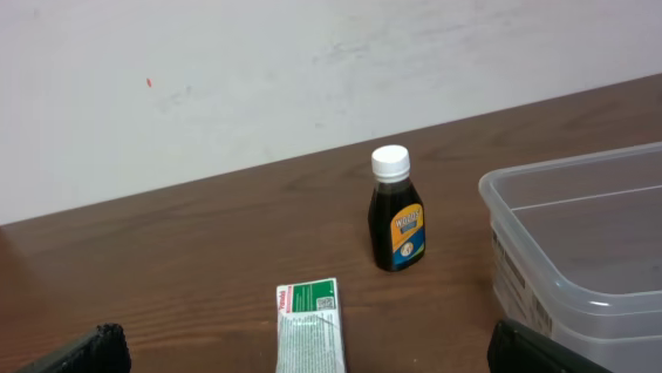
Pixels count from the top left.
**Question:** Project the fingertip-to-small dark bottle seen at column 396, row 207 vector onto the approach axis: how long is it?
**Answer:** around 21.3 cm

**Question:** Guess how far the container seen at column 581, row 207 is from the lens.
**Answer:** around 27.8 cm

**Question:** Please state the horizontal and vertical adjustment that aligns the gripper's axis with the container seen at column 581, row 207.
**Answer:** right by 20.9 cm / down by 5.1 cm

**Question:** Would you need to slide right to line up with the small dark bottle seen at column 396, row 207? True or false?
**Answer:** true

